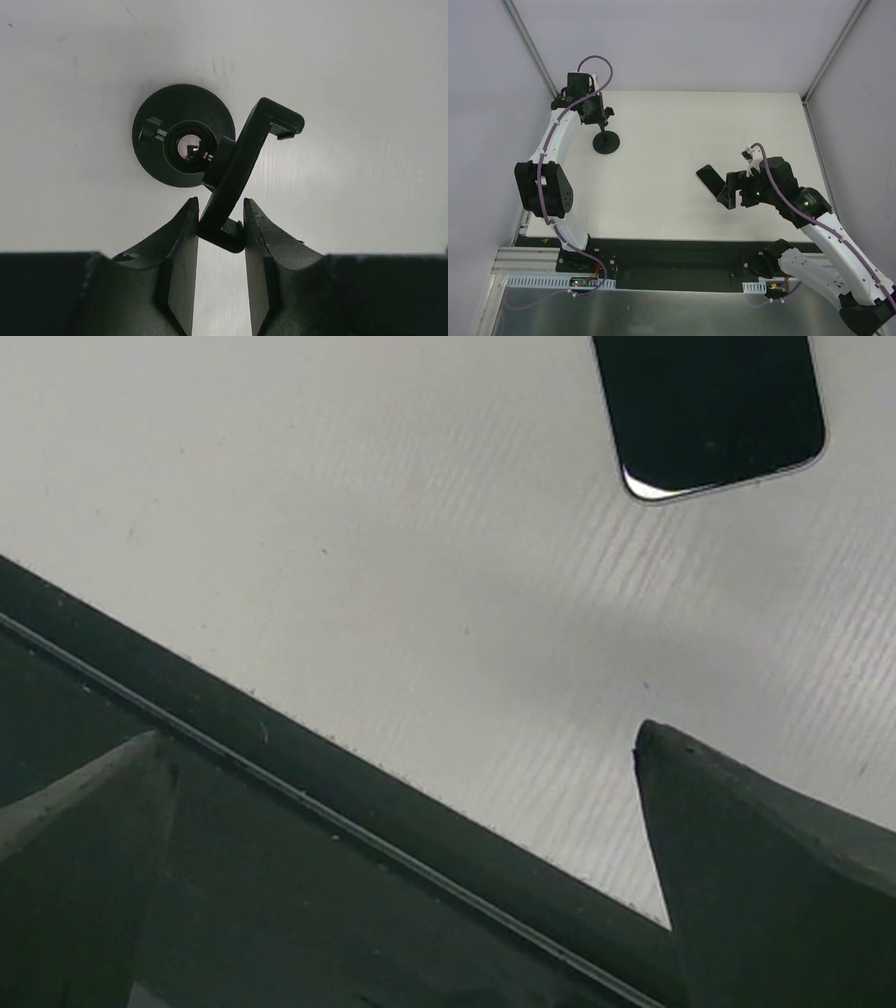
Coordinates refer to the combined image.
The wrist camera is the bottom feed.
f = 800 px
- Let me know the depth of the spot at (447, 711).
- Roughly 0.335 meters
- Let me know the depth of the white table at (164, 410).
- Roughly 0.362 meters
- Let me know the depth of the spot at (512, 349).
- Roughly 0.307 meters
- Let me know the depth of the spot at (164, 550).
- Roughly 0.371 meters
